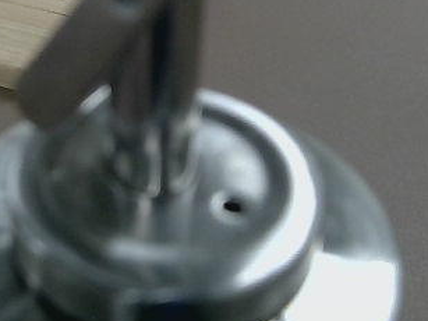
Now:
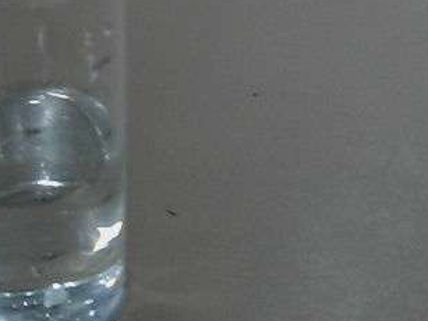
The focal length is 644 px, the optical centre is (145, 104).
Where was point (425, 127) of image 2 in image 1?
out of view
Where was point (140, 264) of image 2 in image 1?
out of view
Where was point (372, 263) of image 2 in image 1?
out of view
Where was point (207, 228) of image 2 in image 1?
out of view
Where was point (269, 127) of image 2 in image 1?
out of view
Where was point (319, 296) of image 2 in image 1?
out of view
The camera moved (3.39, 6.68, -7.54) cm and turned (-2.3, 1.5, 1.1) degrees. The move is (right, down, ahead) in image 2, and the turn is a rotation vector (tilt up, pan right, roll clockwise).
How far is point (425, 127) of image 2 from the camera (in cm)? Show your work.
Match in image 1: out of view, so can't triangulate
Estimated depth ≈ 32.6 cm
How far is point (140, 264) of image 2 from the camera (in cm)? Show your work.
Match in image 1: out of view, so can't triangulate
Estimated depth ≈ 25.8 cm
